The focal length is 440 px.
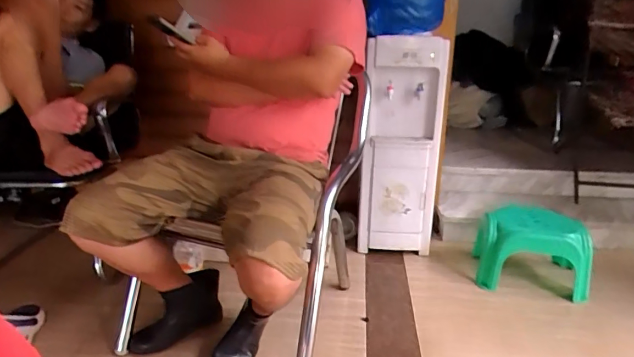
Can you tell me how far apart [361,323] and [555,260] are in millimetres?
918

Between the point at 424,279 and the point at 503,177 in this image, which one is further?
the point at 503,177

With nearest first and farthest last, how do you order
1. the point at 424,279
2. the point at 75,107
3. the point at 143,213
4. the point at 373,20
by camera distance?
the point at 143,213 < the point at 75,107 < the point at 373,20 < the point at 424,279

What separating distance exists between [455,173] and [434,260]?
64.1 cm

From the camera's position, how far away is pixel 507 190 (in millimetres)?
2273

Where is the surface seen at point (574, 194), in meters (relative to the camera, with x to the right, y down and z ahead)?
(1.306, 0.082, 2.245)

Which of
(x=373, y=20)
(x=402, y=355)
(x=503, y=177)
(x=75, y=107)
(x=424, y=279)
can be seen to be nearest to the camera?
(x=75, y=107)

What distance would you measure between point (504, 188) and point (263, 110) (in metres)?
1.635

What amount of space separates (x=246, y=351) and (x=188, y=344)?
0.182m

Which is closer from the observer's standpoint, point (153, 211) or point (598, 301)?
point (153, 211)

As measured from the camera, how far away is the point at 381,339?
1332 millimetres

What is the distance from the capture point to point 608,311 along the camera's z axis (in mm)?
1511

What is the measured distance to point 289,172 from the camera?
3.339 ft

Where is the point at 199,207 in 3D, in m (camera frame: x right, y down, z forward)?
(-0.290, 0.071, 1.088)

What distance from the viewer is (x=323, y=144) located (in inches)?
47.05

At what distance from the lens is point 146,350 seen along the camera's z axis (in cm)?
121.2

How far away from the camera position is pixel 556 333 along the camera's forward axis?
4.591 ft

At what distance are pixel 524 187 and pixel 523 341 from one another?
1.097m

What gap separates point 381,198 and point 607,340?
2.769ft

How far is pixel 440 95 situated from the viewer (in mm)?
1737

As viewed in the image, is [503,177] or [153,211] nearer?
[153,211]

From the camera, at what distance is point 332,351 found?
1.243 metres

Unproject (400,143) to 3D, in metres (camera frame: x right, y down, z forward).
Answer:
(0.309, -0.129, 1.641)
